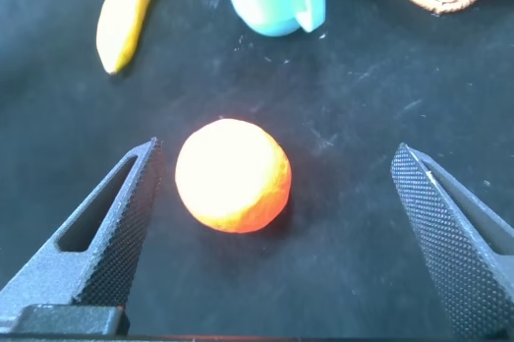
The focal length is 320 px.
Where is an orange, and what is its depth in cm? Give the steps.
Pixel: (232, 171)
Edge pixels: (176, 164), (289, 187)
Span in the image = √((289 − 176)² + (187 − 164)²) = 115 px
Physical span ≈ 7.1 cm
Depth = focal length × physical span / span in the image = 320 × 7.1 / 115 = 19.8 cm
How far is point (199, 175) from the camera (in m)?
0.185
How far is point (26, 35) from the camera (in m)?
0.364
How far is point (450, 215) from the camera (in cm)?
9.0
